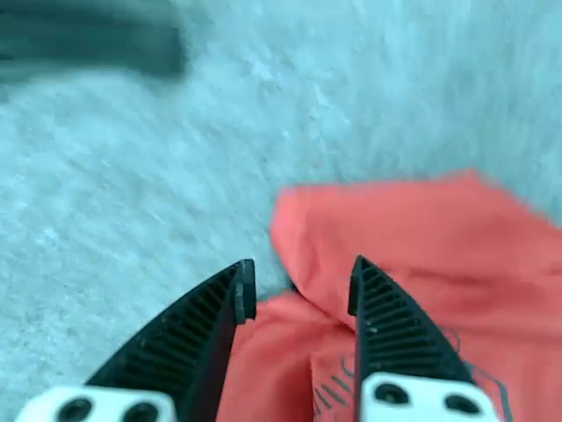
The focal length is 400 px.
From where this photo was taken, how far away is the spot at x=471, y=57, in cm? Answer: Somewhere near 17.8 cm.
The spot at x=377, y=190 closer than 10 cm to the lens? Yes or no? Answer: No
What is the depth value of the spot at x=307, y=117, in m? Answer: Maybe 0.176 m.
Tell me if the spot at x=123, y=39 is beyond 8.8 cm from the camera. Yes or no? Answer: Yes
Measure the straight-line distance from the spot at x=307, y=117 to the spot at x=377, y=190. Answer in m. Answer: About 0.049 m apart.
